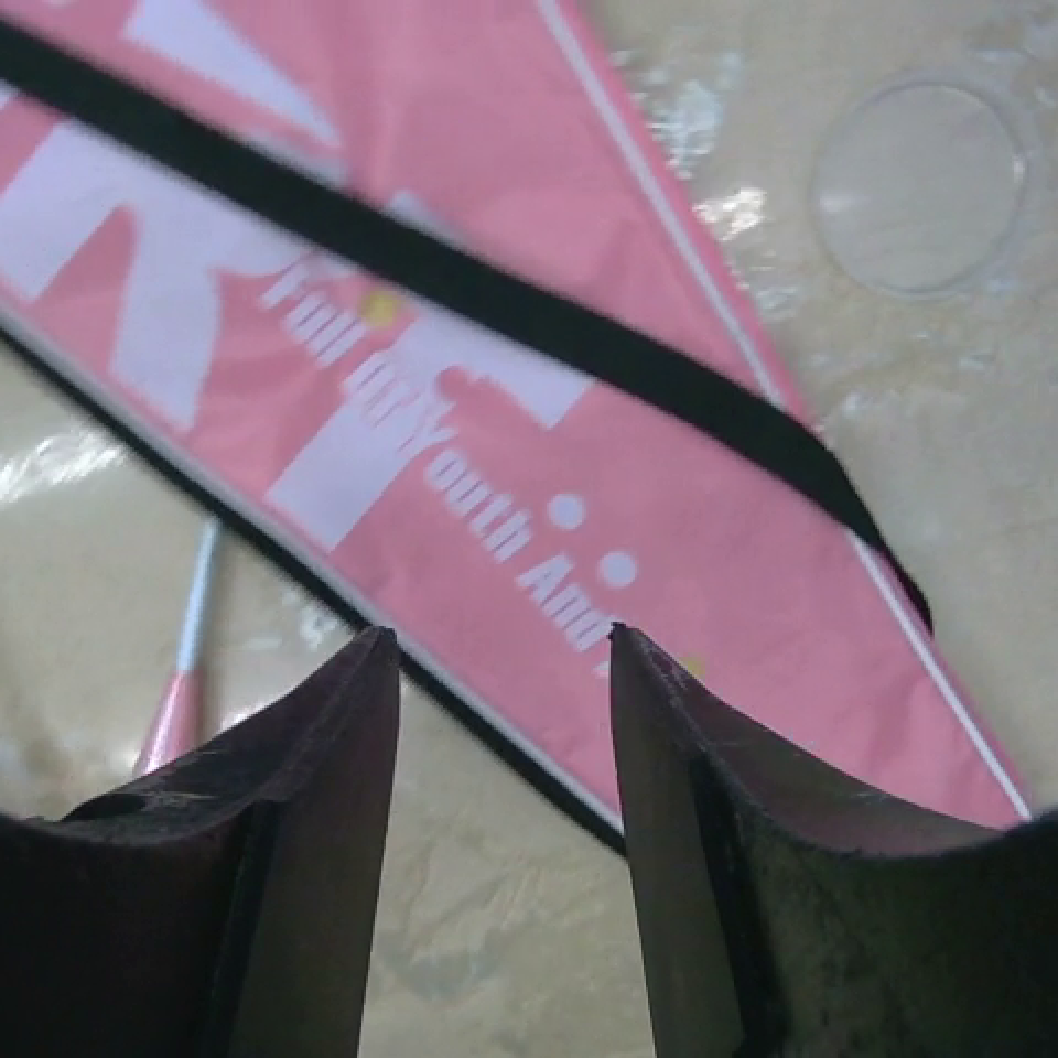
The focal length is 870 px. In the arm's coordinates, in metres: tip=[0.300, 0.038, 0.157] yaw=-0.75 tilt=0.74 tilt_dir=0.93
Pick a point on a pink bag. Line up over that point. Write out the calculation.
Pink bag: at (486, 497)
Spot straight below the gripper: (548, 542)
Offset right in the image ≈ -0.020 m
Offset up in the image ≈ 0.014 m
Image right, in the arm's axes = (cos(yaw), sin(yaw)) = (cos(-0.75), sin(-0.75)) = (0.732, -0.682)
Image up, in the arm's axes = (-sin(yaw), cos(yaw)) = (0.682, 0.732)
Move = offset right × image right + offset up × image up = -0.020 × (0.732, -0.682) + 0.014 × (0.682, 0.732) = (-0.005, 0.024) m
New position = tip + move = (0.300, 0.038) + (-0.005, 0.024) = (0.295, 0.062) m
Length of the move = √((-0.005)² + 0.024²) = 0.025 m
Already lined up (within 0.02 m)? 0.025 ≥ 0.02, so no
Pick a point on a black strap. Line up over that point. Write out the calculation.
Black strap: at (144, 122)
Spot straight below the gripper: (548, 542)
Offset right in the image ≈ -0.117 m
Offset up in the image ≈ 0.124 m
Image right, in the arm's axes = (cos(yaw), sin(yaw)) = (cos(-0.75), sin(-0.75)) = (0.732, -0.682)
Image up, in the arm's axes = (-sin(yaw), cos(yaw)) = (0.682, 0.732)
Move = offset right × image right + offset up × image up = -0.117 × (0.732, -0.682) + 0.124 × (0.682, 0.732) = (-0.001, 0.171) m
New position = tip + move = (0.300, 0.038) + (-0.001, 0.171) = (0.299, 0.209) m
Length of the move = √((-0.001)² + 0.171²) = 0.171 m
Already lined up (within 0.02 m)? 0.171 ≥ 0.02, so no
